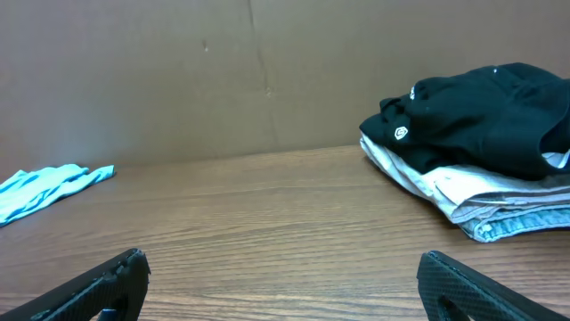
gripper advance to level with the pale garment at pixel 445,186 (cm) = 22
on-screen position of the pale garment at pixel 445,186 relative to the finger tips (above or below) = above
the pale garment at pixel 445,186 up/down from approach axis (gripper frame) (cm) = down 10
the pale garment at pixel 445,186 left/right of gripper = right
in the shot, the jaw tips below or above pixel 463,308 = above
